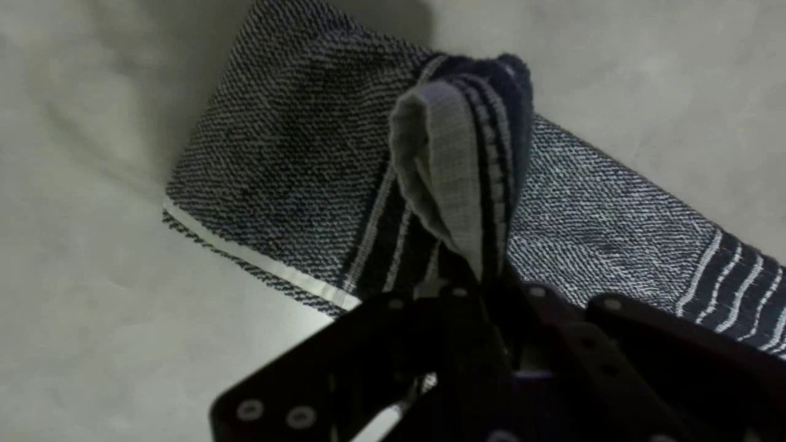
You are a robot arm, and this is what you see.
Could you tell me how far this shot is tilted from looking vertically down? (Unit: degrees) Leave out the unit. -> 13
